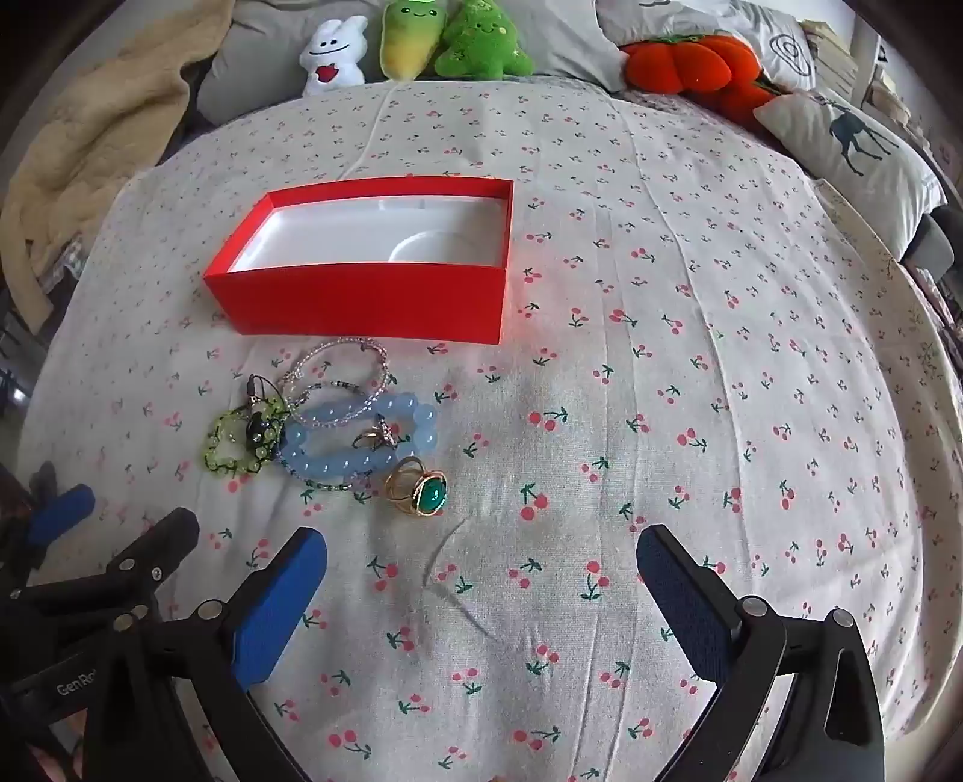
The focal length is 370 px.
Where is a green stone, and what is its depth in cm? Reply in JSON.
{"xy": [433, 495], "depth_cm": 15.8}
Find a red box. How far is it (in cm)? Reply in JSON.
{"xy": [269, 281], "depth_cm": 16.6}
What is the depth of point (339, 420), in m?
0.183
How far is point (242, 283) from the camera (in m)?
0.166
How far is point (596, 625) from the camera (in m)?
0.133
